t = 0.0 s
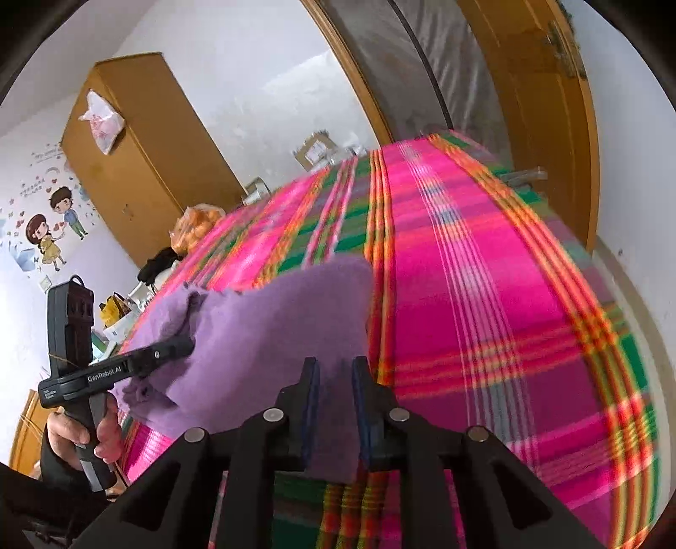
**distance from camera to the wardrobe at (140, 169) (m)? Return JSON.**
{"estimate_m": 0.952}

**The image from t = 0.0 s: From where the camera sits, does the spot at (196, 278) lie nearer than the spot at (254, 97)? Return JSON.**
{"estimate": true}

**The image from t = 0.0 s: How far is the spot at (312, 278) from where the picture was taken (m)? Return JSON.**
{"estimate_m": 0.180}

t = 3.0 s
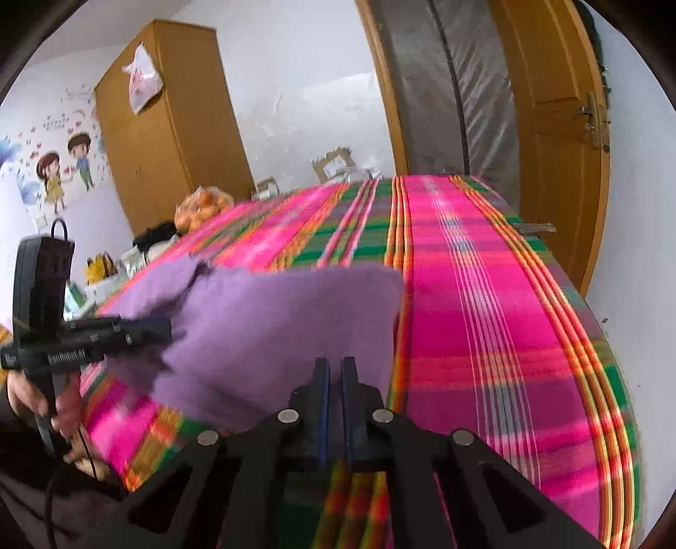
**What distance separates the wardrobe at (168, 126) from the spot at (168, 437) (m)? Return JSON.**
{"estimate_m": 1.436}

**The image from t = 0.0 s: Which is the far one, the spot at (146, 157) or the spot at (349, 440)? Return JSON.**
{"estimate": "spot at (146, 157)"}

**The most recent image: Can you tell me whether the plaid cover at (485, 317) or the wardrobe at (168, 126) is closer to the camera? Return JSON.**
{"estimate": "plaid cover"}

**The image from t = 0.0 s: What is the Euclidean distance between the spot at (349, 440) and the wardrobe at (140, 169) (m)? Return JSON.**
{"estimate_m": 1.525}

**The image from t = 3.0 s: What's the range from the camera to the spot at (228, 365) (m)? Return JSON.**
{"estimate_m": 0.160}

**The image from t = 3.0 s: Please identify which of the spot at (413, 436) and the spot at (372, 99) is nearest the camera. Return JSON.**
{"estimate": "spot at (413, 436)"}

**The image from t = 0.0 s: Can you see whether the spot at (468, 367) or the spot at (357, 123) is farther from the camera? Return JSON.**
{"estimate": "spot at (357, 123)"}

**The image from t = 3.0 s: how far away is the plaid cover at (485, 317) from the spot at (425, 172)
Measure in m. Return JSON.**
{"estimate_m": 1.663}

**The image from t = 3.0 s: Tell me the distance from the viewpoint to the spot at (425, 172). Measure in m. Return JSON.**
{"estimate_m": 1.519}

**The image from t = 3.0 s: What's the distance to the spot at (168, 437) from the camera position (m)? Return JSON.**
{"estimate_m": 0.133}

